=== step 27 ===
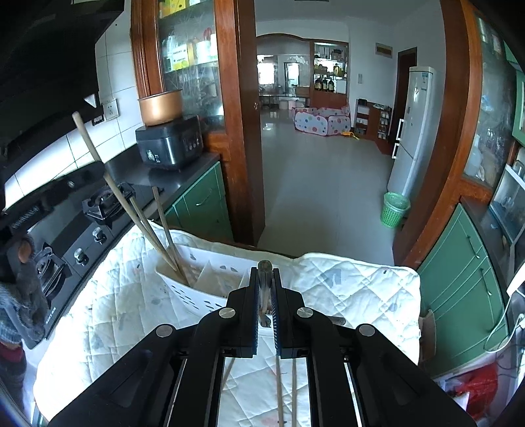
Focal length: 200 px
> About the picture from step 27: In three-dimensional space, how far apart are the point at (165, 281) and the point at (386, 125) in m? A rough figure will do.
4.3 m.
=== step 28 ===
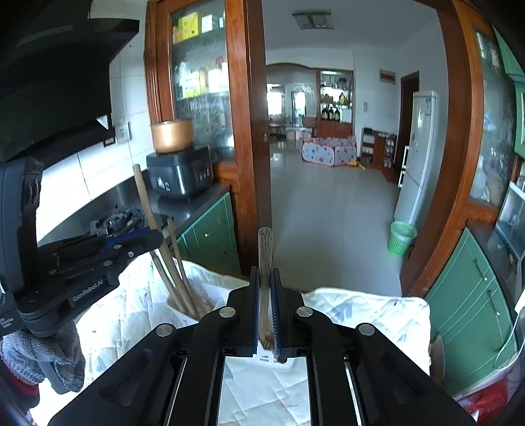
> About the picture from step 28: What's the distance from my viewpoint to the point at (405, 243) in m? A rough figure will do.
1.4 m.
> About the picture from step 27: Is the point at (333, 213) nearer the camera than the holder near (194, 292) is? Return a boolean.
False
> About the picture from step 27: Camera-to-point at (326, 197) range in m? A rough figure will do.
2.0 m.
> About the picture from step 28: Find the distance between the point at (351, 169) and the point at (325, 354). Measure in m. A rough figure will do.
3.9 m.
